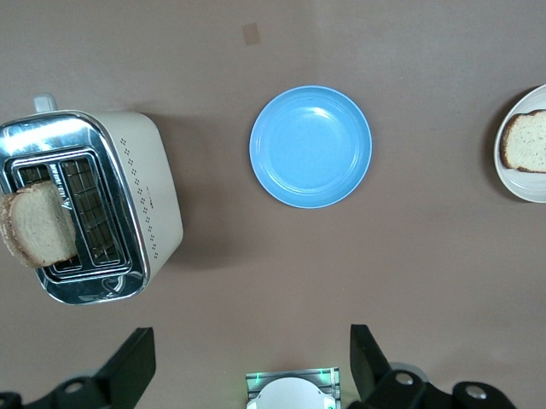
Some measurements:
(1) With depth held fixed, what translation aligns the gripper with the blue plate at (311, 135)? Give it in centimetres.
Solution: 6.9 centimetres to the right, then 14.7 centimetres up
(2) You're trying to reach the toaster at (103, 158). Move left or right?
Solution: left
(3) Left/right offset of the bread at (37, 226) with respect to the end effector? Give it in centimetres.
Solution: 27.3 centimetres to the left
(4) From the camera's perspective on the wrist, up or down to point at the toaster?
Solution: up
(5) The bread at (37, 226): how far in front of the fingers, along the direction the hand points? Give it in centimetres.
Solution: roughly 22.6 centimetres
